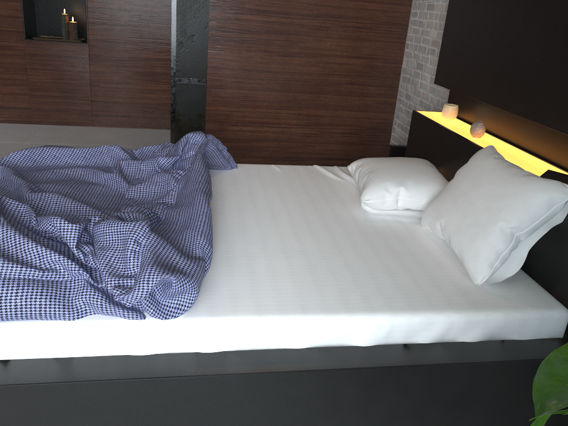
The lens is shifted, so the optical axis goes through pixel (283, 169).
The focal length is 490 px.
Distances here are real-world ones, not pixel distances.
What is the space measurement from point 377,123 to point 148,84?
2.28m

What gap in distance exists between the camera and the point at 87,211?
5.84ft

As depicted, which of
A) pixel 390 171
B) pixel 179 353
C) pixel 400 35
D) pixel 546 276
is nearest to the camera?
pixel 179 353

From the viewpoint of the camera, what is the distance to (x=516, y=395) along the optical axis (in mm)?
1577

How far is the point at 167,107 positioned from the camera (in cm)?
489

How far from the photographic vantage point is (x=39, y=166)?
224cm

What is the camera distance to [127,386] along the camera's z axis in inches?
52.2

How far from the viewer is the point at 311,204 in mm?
2302

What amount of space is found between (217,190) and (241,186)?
0.45 ft

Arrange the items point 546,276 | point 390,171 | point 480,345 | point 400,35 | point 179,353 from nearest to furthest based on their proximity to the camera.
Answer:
1. point 179,353
2. point 480,345
3. point 546,276
4. point 390,171
5. point 400,35

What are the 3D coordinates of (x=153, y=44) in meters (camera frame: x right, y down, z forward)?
(-1.24, -1.19, 4.67)

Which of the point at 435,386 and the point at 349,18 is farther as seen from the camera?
the point at 349,18

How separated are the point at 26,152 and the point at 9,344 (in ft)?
3.68

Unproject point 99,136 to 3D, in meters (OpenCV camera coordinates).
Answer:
(-1.72, -0.31, 4.56)

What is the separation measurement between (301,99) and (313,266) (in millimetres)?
2237

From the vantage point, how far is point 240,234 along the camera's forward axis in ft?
6.41

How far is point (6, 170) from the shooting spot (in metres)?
2.01

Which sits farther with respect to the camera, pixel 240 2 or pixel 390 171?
pixel 240 2

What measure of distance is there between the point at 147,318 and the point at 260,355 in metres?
0.35

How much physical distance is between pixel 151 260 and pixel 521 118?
1.84 metres

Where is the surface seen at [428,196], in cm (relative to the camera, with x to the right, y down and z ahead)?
(65, 12, 220)

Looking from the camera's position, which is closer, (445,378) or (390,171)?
(445,378)

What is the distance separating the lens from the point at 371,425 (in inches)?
59.8
